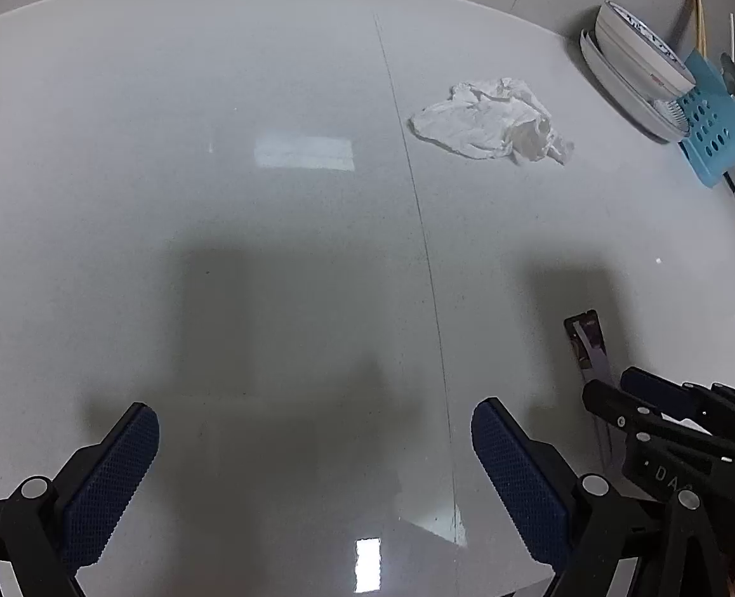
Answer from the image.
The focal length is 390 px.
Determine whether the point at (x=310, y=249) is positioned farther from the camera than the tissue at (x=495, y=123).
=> No
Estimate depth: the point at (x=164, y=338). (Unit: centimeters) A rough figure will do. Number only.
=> 16
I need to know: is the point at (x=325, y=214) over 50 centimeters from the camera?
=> No
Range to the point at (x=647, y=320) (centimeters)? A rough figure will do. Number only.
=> 24
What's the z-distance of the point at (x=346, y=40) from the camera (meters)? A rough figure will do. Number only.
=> 0.27
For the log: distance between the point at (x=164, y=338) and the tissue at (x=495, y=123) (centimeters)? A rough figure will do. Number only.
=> 26
